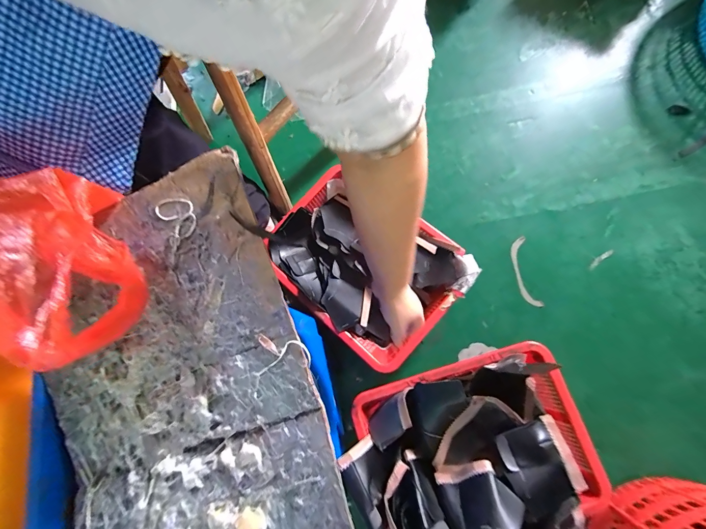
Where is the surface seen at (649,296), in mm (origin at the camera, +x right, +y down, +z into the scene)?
(692, 74, 746)

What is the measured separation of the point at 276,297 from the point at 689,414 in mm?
944

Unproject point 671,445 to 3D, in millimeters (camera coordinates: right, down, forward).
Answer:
(680, 387, 683)

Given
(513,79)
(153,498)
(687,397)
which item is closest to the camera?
(153,498)

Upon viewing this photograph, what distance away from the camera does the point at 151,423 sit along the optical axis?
0.314 metres

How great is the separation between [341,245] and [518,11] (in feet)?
2.911

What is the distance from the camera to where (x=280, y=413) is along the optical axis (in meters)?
0.292

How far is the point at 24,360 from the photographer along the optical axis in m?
0.203

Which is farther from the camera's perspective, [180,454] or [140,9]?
[180,454]

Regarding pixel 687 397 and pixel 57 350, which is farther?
pixel 687 397

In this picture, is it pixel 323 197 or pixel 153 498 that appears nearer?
pixel 153 498

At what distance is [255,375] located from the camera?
11.69 inches

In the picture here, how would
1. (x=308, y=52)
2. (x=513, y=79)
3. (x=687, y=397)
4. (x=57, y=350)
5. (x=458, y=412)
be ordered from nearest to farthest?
1. (x=308, y=52)
2. (x=57, y=350)
3. (x=458, y=412)
4. (x=687, y=397)
5. (x=513, y=79)

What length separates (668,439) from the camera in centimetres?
68.7

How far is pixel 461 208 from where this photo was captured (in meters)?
0.806

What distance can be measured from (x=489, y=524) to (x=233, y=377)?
0.495 m

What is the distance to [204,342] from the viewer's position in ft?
1.012

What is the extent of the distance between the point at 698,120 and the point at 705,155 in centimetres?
9.1

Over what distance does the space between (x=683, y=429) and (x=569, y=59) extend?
3.101ft

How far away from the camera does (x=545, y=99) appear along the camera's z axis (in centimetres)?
84.3

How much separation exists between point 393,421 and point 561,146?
2.563 ft

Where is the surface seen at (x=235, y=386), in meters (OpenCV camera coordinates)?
(-0.110, 0.114, 0.299)

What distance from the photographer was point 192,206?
326 millimetres
